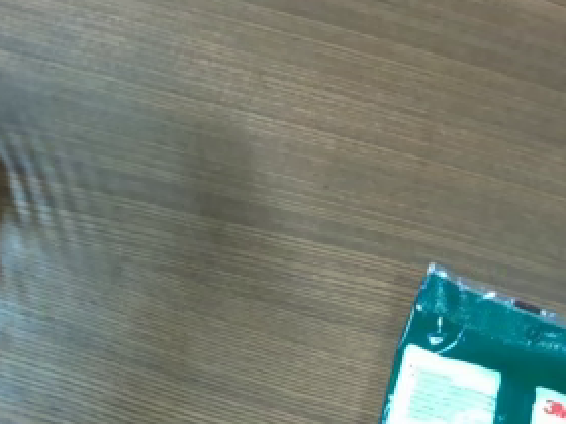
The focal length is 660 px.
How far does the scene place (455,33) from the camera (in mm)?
419

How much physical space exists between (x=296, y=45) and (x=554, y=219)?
187mm

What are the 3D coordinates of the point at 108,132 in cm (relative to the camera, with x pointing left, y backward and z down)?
(9.7, -37.5, -4.4)

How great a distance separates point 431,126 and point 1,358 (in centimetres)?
27.0

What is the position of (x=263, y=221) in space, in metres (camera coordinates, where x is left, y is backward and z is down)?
(0.010, -0.366, 0.005)

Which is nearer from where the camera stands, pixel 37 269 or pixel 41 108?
pixel 37 269

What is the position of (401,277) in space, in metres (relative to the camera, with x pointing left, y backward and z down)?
(-0.066, -0.362, 0.037)

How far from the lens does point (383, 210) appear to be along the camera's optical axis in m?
0.374

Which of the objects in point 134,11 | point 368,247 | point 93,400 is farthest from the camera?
point 134,11

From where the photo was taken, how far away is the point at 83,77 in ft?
1.263

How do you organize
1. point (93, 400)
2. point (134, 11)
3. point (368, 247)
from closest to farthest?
point (93, 400) → point (368, 247) → point (134, 11)

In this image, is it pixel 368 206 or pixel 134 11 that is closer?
pixel 368 206

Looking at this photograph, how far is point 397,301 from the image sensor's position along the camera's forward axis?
0.357 m

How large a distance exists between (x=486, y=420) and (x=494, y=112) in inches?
7.37

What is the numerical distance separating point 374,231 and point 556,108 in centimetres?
14.8

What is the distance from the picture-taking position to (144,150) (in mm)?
373

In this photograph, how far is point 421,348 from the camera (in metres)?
0.342

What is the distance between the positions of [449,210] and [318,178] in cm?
7.9

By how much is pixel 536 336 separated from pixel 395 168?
0.123 metres

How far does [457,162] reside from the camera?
38.9 centimetres

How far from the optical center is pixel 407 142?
39.0 centimetres

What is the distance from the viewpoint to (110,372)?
0.331 m

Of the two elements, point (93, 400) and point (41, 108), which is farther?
point (41, 108)
